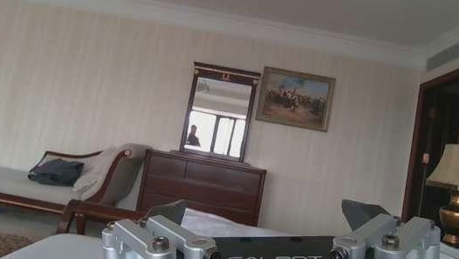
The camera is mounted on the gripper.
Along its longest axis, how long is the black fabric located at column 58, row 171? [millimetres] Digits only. 448
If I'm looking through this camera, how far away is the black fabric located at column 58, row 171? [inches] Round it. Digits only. 124
